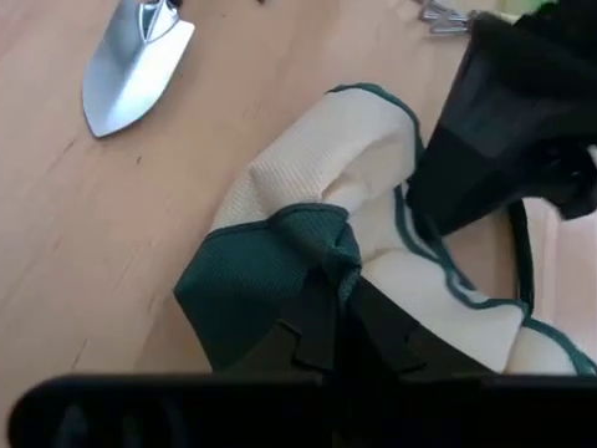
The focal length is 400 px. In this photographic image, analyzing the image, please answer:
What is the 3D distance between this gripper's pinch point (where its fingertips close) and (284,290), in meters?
0.016

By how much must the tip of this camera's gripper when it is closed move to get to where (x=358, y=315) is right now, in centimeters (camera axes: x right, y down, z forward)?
(0.1, -0.1, -3.1)

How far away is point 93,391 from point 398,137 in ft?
0.501

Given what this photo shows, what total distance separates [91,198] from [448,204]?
0.148 m

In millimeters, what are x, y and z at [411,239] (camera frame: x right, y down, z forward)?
(53, 7, 191)

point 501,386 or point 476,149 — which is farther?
point 476,149

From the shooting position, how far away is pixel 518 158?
0.166 m

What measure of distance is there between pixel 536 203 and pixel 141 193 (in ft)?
0.892

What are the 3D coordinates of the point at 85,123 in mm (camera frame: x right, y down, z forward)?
(-84, -39, 157)

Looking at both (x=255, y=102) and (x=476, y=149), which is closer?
(x=476, y=149)

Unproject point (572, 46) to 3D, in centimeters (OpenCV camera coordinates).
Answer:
(10.4, -6.7, 15.1)

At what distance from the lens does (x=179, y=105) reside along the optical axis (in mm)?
179

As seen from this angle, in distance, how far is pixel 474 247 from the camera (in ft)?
0.813

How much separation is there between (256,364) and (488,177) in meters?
0.145

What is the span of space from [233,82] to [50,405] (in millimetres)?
182

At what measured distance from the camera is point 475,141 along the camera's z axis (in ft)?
0.553

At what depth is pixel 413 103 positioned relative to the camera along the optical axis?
256 mm

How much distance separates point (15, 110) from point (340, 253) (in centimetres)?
13.2

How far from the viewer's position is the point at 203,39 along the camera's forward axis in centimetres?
19.4

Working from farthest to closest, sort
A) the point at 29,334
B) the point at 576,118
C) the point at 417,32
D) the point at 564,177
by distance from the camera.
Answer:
the point at 417,32 → the point at 564,177 → the point at 576,118 → the point at 29,334

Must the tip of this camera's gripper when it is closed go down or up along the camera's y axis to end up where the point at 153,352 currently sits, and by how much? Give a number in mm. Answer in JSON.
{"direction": "down", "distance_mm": 28}

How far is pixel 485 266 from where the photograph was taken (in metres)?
0.248

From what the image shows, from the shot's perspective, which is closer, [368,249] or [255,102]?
[368,249]

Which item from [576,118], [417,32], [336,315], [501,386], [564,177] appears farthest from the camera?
[417,32]

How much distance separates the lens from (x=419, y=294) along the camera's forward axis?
0.176 m

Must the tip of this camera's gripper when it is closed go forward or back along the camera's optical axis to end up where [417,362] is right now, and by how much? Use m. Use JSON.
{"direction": "back", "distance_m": 0.048}

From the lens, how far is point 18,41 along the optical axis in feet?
0.505
